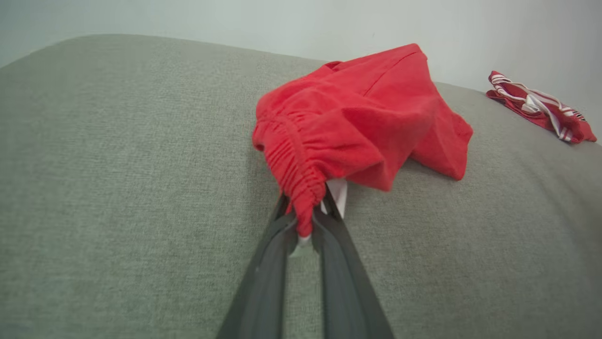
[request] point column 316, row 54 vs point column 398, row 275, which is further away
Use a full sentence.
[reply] Of point column 316, row 54 and point column 398, row 275, the more distant from the viewpoint is point column 316, row 54.
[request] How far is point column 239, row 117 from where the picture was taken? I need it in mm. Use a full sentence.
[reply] Relative to the camera, point column 239, row 117 sits at a depth of 203 millimetres.
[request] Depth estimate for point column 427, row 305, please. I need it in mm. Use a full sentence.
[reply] Measured from the camera, point column 427, row 305 is 127 millimetres away.
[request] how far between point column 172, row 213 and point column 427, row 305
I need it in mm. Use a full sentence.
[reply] The segment joining point column 172, row 213 and point column 427, row 305 has a length of 158 millimetres.
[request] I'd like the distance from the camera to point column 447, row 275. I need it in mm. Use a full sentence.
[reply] Point column 447, row 275 lies at roughly 141 millimetres from the camera.
